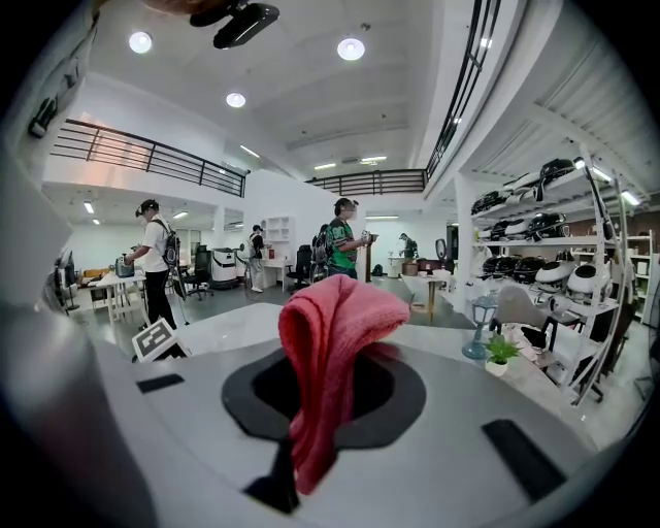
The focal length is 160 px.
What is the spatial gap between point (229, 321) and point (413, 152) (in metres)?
8.04

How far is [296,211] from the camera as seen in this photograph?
400.1 cm

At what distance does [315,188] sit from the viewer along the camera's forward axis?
12.622ft

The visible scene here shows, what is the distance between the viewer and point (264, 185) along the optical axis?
4.20m

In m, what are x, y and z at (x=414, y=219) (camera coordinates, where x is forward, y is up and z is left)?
(5.332, 1.493, -3.193)

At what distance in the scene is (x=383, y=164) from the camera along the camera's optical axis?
273.01 inches

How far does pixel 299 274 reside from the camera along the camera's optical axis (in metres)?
3.71

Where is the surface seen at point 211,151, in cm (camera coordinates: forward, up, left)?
(370.6, 349.9, 381.1)

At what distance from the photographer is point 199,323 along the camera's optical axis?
0.51 metres

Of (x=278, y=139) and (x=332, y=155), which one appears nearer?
(x=278, y=139)

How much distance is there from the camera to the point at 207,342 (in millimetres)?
400

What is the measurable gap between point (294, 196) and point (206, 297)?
330.1cm

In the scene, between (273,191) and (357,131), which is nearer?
(273,191)

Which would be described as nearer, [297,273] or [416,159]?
[297,273]

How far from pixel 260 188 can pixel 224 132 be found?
9.059ft

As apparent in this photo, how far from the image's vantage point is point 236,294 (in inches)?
128.33

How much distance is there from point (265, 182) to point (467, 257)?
204.81 inches
